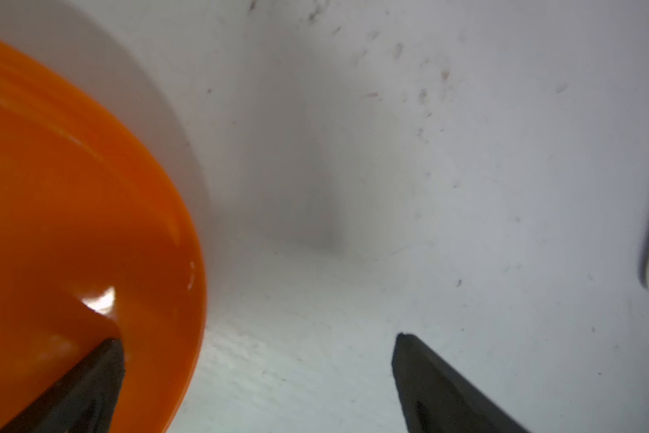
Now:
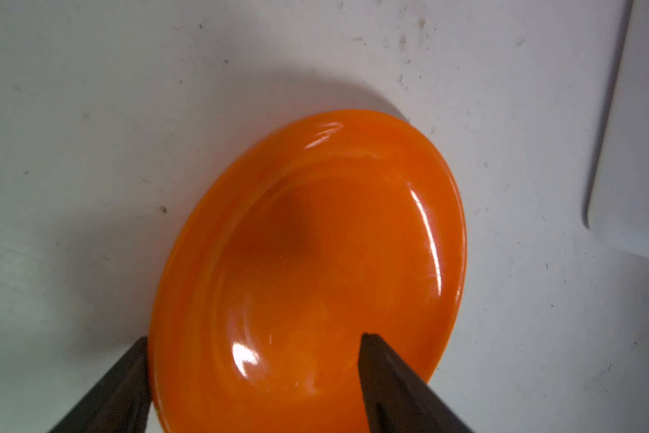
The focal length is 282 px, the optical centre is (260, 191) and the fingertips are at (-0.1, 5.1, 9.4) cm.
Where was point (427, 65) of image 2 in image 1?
[450, 117]
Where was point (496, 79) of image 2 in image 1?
[531, 129]
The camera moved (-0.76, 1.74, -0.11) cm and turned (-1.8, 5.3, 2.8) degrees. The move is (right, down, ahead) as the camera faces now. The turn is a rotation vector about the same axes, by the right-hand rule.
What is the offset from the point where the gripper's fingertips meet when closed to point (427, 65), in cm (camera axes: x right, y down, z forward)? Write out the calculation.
Match in image 1: (450, 117)
Lens distortion: small, but non-square pixels can throw off triangulation
Estimated depth ≈ 13.6 cm
Right of the camera ≈ 8.1 cm
Down from the camera ≈ -5.7 cm
Offset = (right, down, depth) - fingertips = (8.1, -5.7, 13.6) - (-0.1, 5.1, 9.4) = (8.2, -10.8, 4.2) cm
Is that point where the fingertips would close? no
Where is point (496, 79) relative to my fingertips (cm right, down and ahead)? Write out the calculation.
Match in image 1: (531, 129)
Lens distortion: small, but non-square pixels can throw off triangulation
Estimated depth ≈ 15.8 cm
Right of the camera ≈ 13.3 cm
Down from the camera ≈ -5.9 cm
Offset = (right, down, depth) - fingertips = (13.3, -5.9, 15.8) - (-0.1, 5.1, 9.4) = (13.4, -11.0, 6.4) cm
Is that point where the fingertips would close? no
